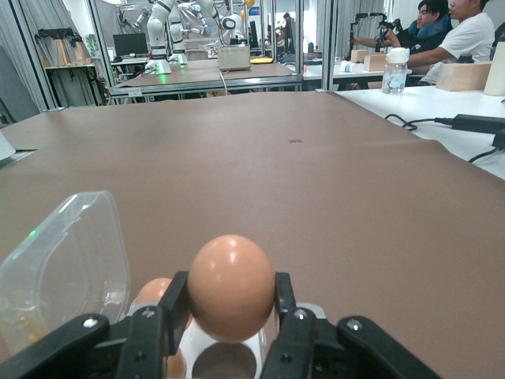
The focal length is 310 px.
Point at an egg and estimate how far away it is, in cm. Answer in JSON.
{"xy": [232, 276], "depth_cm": 13.5}
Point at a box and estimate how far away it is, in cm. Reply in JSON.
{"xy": [67, 272], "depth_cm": 16.3}
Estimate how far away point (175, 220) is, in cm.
42.2
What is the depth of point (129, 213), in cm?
44.4
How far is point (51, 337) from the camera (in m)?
0.09
